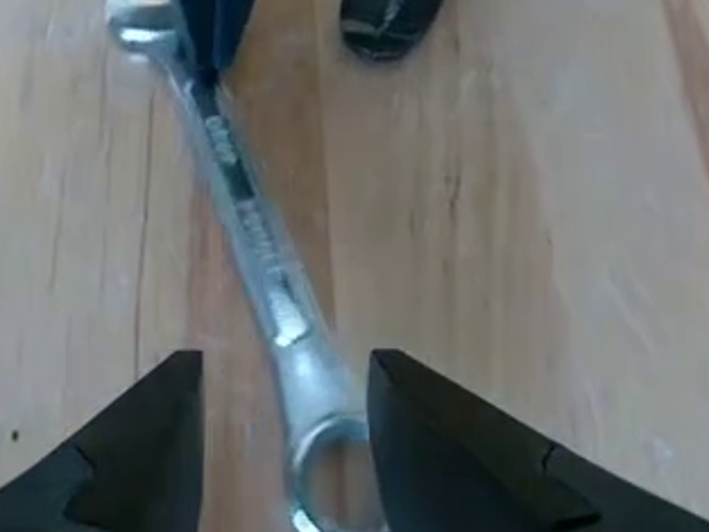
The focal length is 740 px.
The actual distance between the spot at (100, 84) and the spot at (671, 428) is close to 14 centimetres.
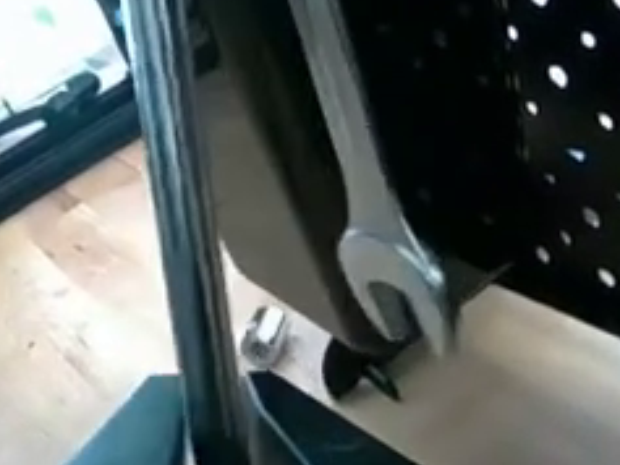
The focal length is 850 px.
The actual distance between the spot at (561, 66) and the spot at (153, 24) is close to 18 centimetres.
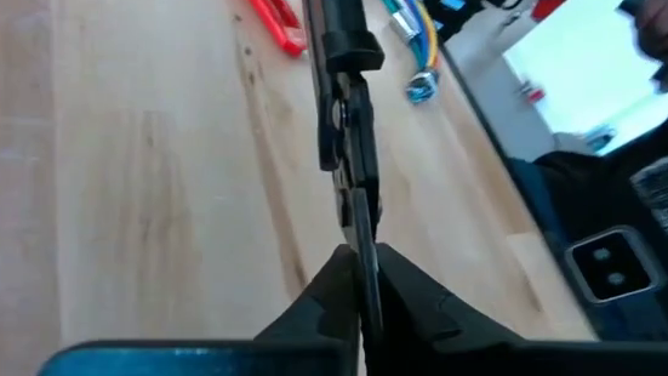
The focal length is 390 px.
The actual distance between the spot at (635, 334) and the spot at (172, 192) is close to 32 centimetres.
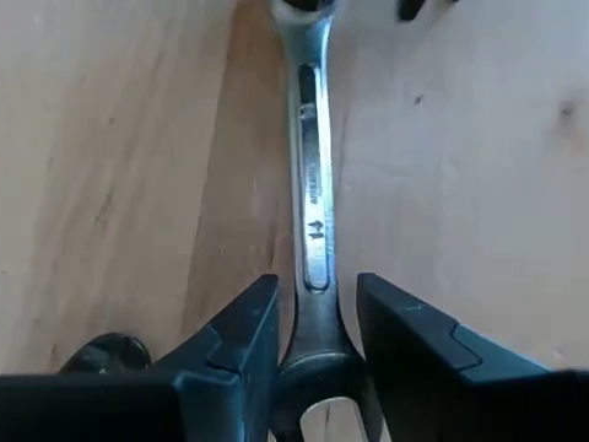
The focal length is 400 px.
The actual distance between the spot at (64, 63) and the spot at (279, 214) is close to 8 centimetres.
